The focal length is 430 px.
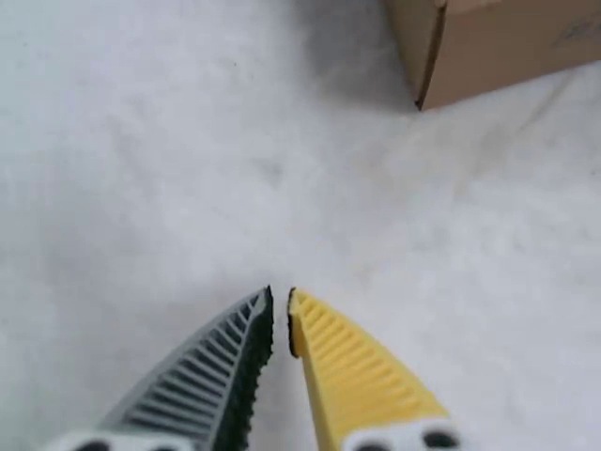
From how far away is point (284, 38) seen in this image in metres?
0.157

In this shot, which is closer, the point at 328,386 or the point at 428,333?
the point at 328,386

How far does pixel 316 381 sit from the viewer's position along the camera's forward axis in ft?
0.309

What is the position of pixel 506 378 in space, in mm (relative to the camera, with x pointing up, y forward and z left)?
(-50, 136, -68)

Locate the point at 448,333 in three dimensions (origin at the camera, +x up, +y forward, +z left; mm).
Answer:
(-36, 140, -50)

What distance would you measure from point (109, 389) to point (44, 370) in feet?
0.086

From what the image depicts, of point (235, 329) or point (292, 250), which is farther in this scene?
point (292, 250)

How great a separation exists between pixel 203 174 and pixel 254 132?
24mm

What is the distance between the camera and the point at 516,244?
0.460 ft

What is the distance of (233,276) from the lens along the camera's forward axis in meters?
0.151

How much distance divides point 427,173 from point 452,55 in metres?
0.040

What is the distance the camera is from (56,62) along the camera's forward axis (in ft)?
0.549

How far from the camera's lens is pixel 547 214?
0.460 ft

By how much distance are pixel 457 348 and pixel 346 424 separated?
0.231 ft

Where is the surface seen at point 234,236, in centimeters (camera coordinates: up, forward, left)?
(-0.5, 15.2, 2.2)

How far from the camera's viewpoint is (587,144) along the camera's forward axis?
0.461 feet

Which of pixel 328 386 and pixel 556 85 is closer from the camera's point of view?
pixel 328 386

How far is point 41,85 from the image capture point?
16.7 cm

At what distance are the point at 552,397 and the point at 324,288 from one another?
0.259 ft

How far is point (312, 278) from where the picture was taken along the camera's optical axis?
5.79 inches

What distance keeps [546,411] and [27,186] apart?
199 millimetres
